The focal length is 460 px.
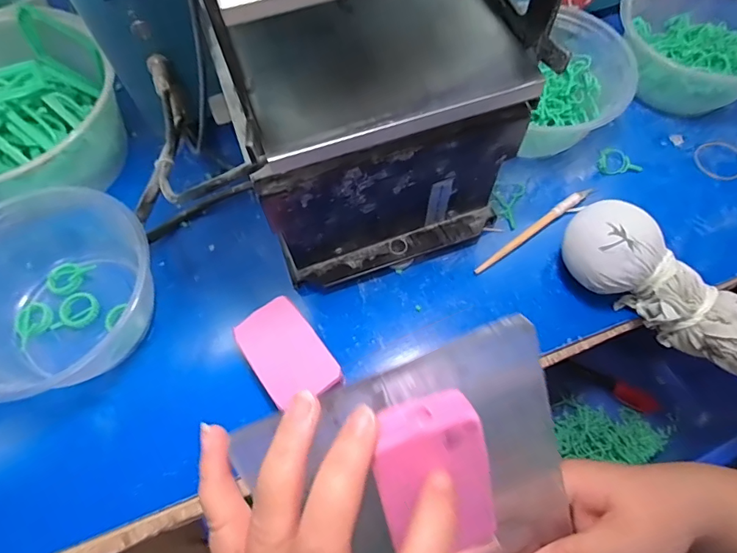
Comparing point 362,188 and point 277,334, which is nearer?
point 362,188

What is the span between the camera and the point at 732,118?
0.382 meters

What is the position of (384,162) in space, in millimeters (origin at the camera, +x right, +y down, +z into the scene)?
(9, -61, 244)

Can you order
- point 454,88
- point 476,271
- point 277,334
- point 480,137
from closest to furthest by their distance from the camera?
1. point 454,88
2. point 480,137
3. point 277,334
4. point 476,271

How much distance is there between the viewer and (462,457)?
17.9 cm

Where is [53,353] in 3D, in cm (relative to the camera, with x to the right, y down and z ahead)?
(-21.5, 5.2, 31.9)

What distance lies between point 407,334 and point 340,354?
49 mm

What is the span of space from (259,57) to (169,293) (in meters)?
0.184

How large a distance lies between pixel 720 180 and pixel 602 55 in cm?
13.8

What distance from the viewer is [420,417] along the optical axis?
0.592 ft

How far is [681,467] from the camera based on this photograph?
0.269 metres

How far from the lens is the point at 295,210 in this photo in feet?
0.840

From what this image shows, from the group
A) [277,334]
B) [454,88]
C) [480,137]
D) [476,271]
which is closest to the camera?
[454,88]

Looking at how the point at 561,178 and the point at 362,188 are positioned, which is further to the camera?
the point at 561,178

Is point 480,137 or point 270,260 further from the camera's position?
point 270,260

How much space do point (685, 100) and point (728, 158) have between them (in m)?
0.060

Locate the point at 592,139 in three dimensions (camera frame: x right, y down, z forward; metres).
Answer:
(0.189, -0.116, 0.380)

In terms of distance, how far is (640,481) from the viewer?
25.3cm

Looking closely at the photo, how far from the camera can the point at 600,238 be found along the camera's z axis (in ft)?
0.936

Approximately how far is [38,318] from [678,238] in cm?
46.5

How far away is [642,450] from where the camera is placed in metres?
0.405

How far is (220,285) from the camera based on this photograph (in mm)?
345

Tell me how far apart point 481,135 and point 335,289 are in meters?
0.147
